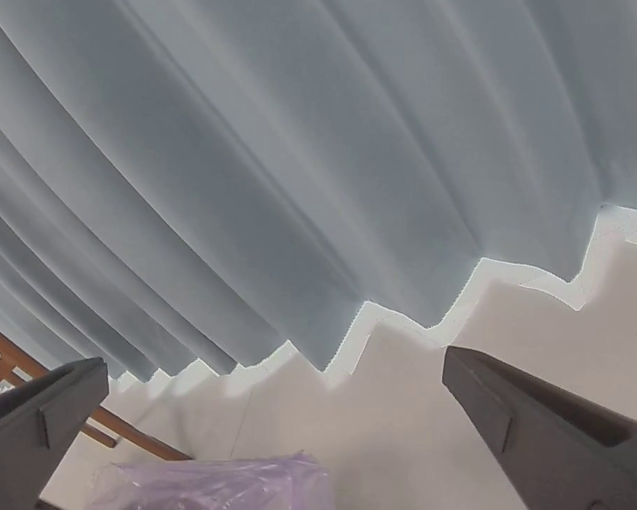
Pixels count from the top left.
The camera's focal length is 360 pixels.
- In this picture, how far from the camera is the point at (469, 325)? Reply in plain English.
- The point at (469, 325) sits about 0.516 metres away.
- In this picture, how far from the camera is the point at (346, 374)? Reply in plain English.
- The point at (346, 374) sits about 0.600 metres away.
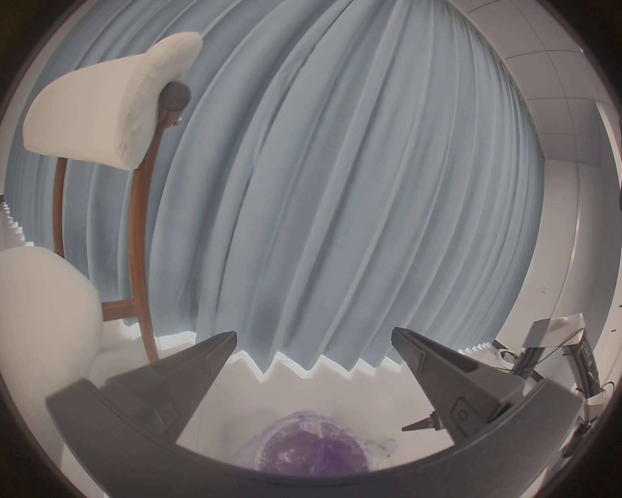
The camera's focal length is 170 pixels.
- In this picture, how far from the camera is the point at (366, 234)? Reply in plain English.
- The point at (366, 234) sits about 0.503 metres away.
- In this picture, how far from the camera is the point at (414, 242)? Reply in plain English.
- The point at (414, 242) sits about 0.545 metres away.
